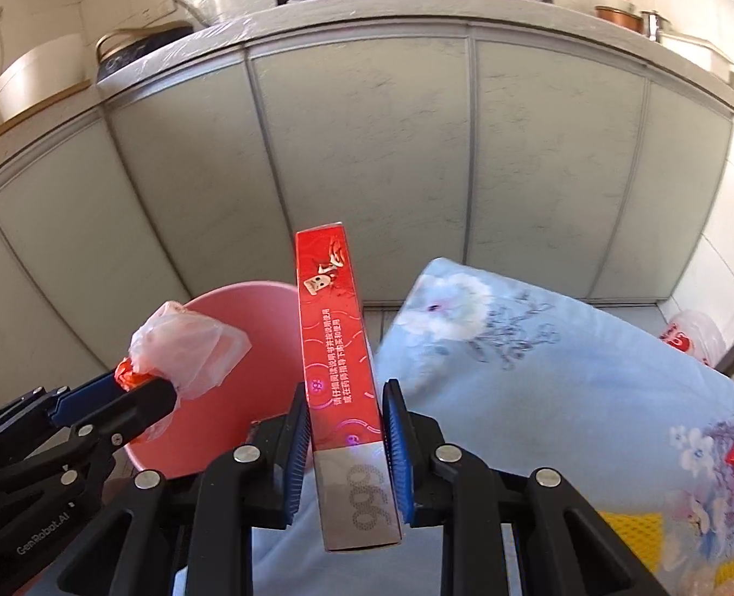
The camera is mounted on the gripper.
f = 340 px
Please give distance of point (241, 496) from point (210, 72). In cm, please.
67.6 cm
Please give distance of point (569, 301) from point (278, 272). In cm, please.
69.6 cm
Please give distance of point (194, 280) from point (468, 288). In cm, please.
81.9 cm
